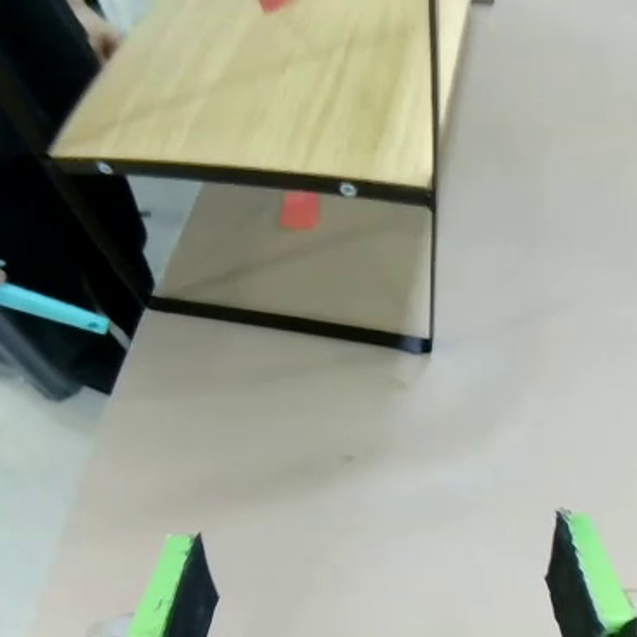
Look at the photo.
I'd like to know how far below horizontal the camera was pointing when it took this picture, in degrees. 61
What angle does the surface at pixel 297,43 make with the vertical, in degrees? 89
